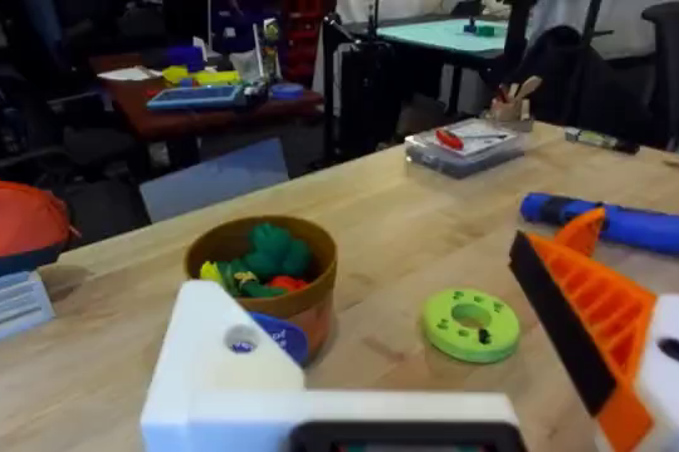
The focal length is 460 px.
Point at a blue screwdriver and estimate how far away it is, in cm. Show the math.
Position in the image: (662, 232)
Edge pixels: (611, 240), (616, 206)
Apparent span = sqrt((616 - 611)^2 + (240 - 206)^2) = 34 px
Physical span ≈ 4.2 cm
Distance from the camera = focal length * physical span / apparent span = 460 * 4.2 / 34 = 56.8 cm
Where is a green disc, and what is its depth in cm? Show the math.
Position in the image: (472, 328)
Edge pixels: (423, 325), (518, 325)
Apparent span = 518 - 423 = 95 px
Physical span ≈ 8.7 cm
Distance from the camera = focal length * physical span / apparent span = 460 * 8.7 / 95 = 42.1 cm
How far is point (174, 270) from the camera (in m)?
0.563
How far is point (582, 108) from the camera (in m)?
1.555
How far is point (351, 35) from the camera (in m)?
2.285
